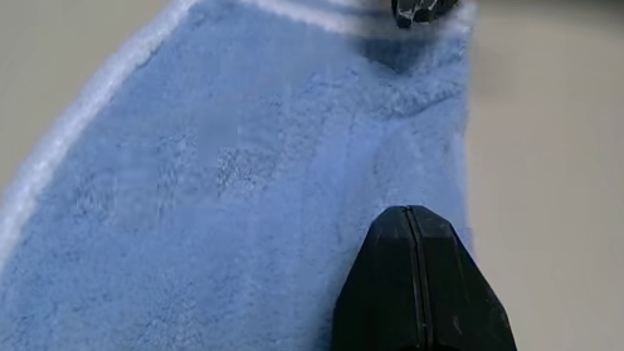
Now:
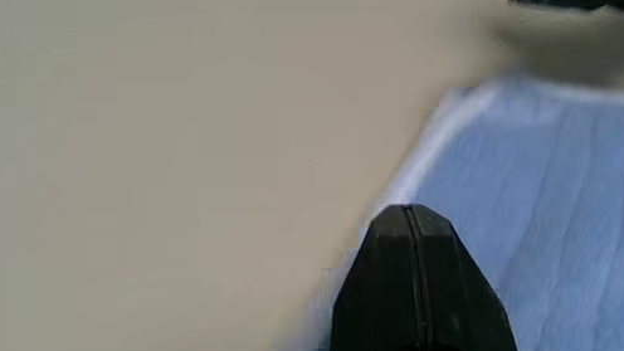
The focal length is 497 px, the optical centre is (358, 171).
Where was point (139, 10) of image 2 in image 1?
out of view
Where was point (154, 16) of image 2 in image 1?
out of view
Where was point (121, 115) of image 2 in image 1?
out of view
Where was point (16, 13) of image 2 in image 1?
out of view
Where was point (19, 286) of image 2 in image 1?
out of view
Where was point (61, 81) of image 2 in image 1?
out of view
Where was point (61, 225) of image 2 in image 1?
out of view
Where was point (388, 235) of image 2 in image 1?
on the gripper
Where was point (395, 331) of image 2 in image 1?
on the gripper
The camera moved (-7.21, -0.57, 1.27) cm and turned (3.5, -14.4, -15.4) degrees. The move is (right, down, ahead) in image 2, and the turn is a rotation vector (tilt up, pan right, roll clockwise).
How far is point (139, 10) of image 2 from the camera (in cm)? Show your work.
Match in image 1: out of view, so can't triangulate
Depth ≈ 26.5 cm
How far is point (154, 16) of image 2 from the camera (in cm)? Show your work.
Match in image 1: out of view, so can't triangulate
Depth ≈ 26.0 cm
